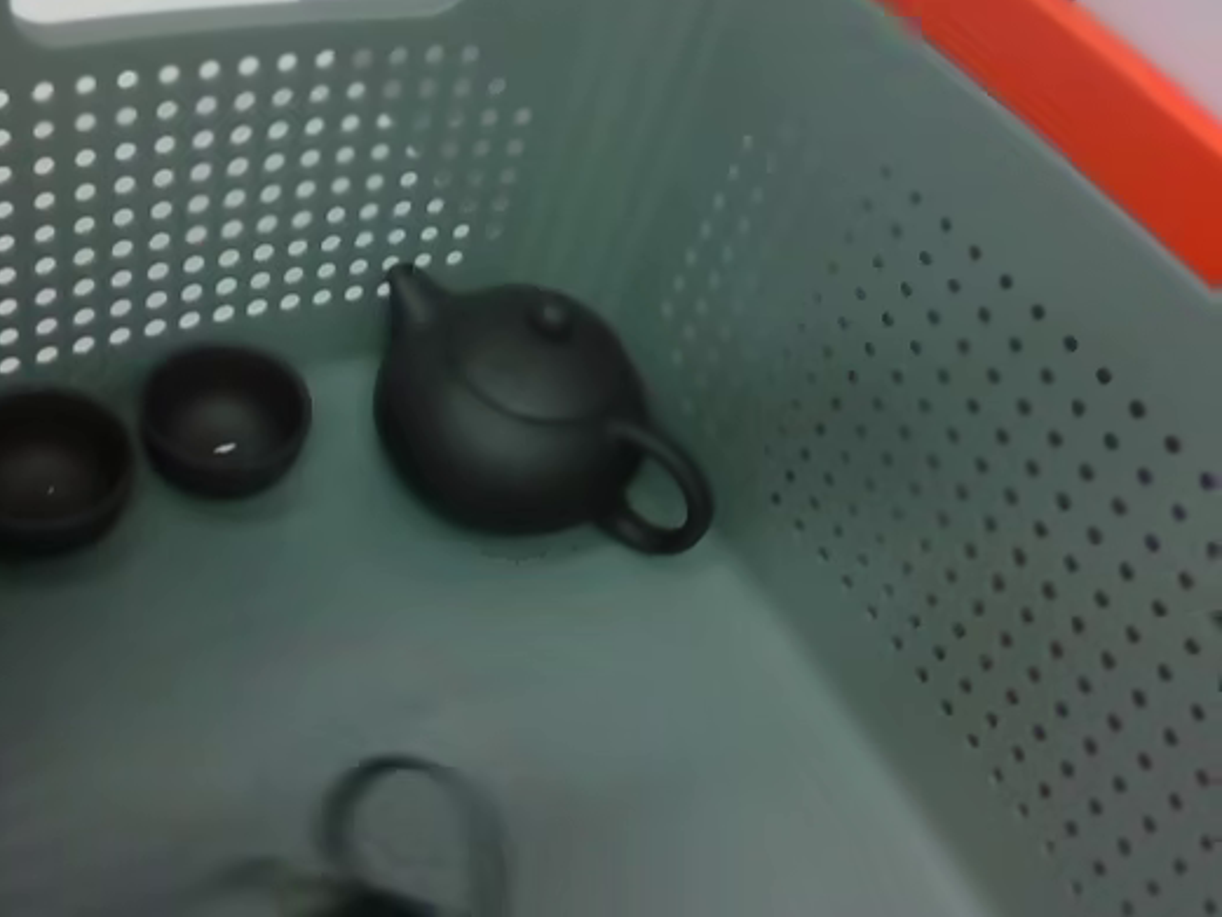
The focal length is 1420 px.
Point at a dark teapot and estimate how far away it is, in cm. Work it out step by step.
Pixel: (510, 395)
Edge pixels: (531, 531), (563, 297)
Size in pixels = √((563 − 531)² + (531 − 297)²) = 236 px
Actual size ≈ 6.7 cm
Depth = focal length × actual size ÷ size in pixels = 1420 × 6.7 ÷ 236 = 40.3 cm
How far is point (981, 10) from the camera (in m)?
0.316
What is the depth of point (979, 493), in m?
0.343
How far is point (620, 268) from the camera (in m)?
0.435
